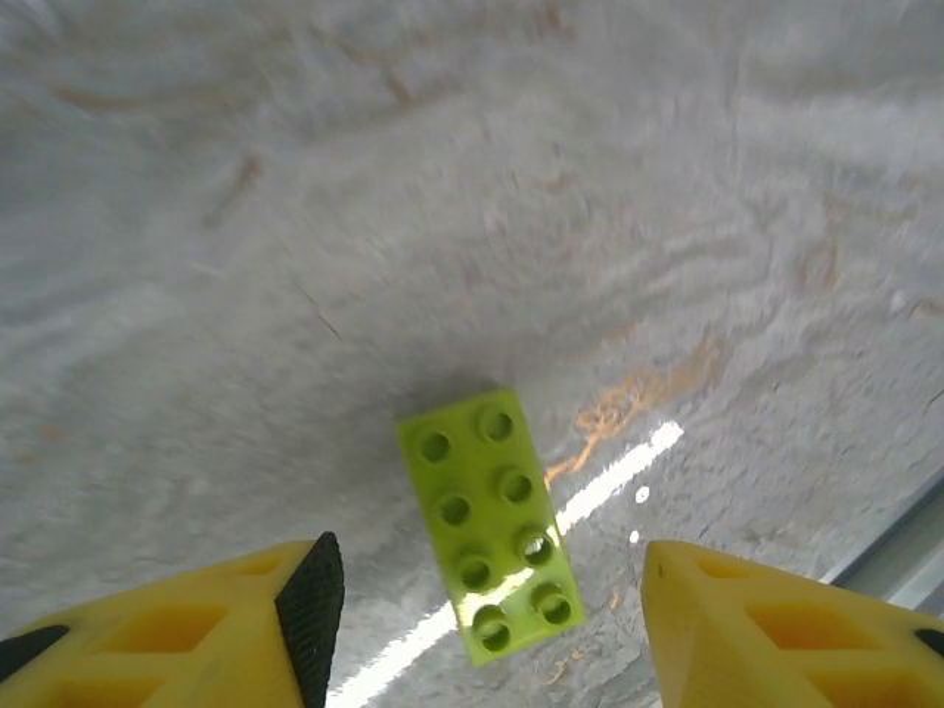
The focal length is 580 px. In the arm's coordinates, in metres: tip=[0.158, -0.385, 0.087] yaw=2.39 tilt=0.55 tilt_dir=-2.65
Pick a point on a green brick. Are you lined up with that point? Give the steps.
Green brick: pixel (469, 456)
Going straight down, the gripper lands at: (449, 515)
Gap right in the image ≈ 0.005 m
Gap up in the image ≈ 0.013 m
Image right, in the arm's axes = (cos(yaw), sin(yaw)) = (cos(2.39), sin(2.39)) = (-0.731, 0.683)
Image up, in the arm's axes = (-sin(yaw), cos(yaw)) = (-0.683, -0.731)
Move = gap right * image right + gap up * image up = 0.005 * (-0.731, 0.683) + 0.013 * (-0.683, -0.731) = (-0.013, -0.006) m
Target = tip + move = (0.158, -0.385) + (-0.013, -0.006) = (0.145, -0.391) m
Distance to move = sqrt((-0.013)^2 + (-0.006)^2) = 0.014 m
Lined up (within 0.02 m)? 0.014 < 0.02, so yes
